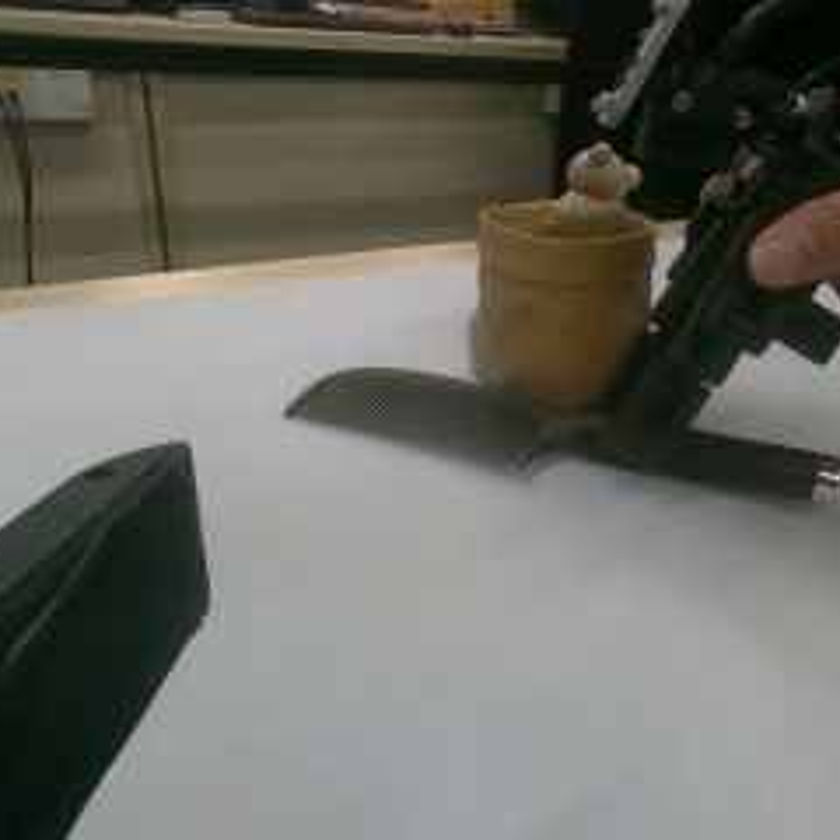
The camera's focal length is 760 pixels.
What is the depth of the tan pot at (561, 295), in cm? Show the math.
Physical span ~ 7.1 cm
Opposite edges: (481, 268), (649, 280)
Span in pixels = sqrt((649 - 481)**2 + (280 - 268)**2) = 168 px
Distance from the camera = focal length * physical span / span in pixels = 760 * 7.1 / 168 = 32.1 cm
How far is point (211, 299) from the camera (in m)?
0.412
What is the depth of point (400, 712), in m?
0.194
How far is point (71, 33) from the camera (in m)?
0.968
